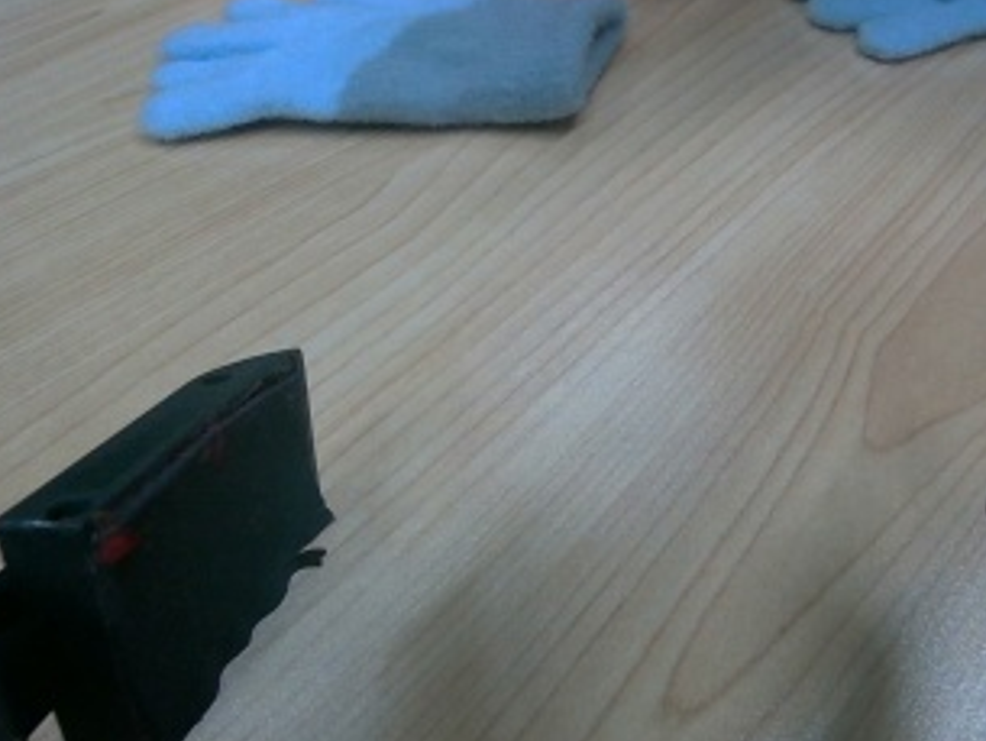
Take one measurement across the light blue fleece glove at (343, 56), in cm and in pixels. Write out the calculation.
Actual span ≈ 13.6 cm
Opposite edges: (163, 64), (619, 44)
Span in pixels = sqrt((619 - 163)^2 + (64 - 44)^2) = 456 px
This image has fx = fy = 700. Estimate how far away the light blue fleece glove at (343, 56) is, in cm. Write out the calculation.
Distance from the camera = focal length * actual span / span in pixels = 700 * 13.6 / 456 = 20.9 cm
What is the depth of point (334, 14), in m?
0.212
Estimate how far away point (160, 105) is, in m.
0.191
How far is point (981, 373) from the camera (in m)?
0.138
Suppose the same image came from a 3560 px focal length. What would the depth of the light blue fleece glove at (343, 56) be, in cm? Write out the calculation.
Distance from the camera = focal length * actual span / span in pixels = 3560 * 13.6 / 456 = 106.2 cm
